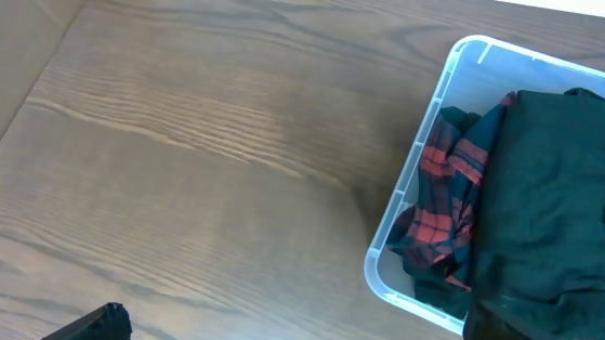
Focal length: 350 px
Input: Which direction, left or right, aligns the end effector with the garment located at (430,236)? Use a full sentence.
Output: In the photo, the garment located at (430,236) is found to the right of the gripper.
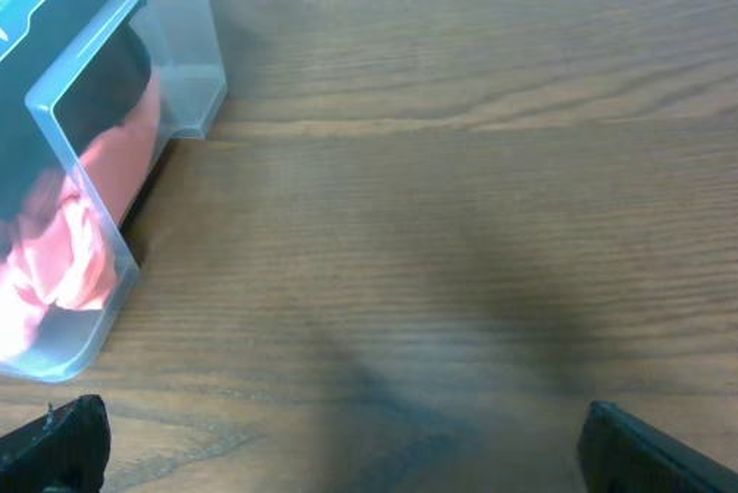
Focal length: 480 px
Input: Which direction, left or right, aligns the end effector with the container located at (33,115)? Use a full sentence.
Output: In the photo, the container located at (33,115) is found to the left of the gripper.
